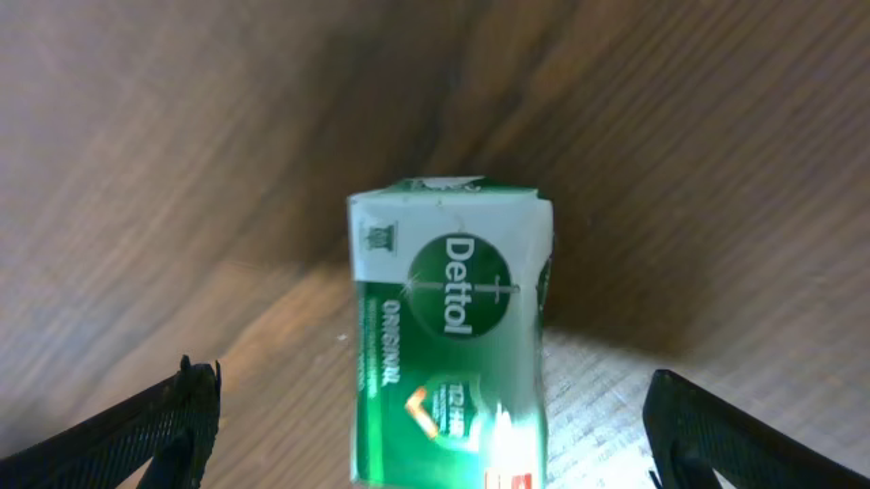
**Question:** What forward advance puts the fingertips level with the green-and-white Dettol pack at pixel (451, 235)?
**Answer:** 3 centimeters

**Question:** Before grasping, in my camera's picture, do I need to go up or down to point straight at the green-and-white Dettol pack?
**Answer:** Up

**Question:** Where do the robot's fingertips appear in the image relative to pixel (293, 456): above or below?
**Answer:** Above

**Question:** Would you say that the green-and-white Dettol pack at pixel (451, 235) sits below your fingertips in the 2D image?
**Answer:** No

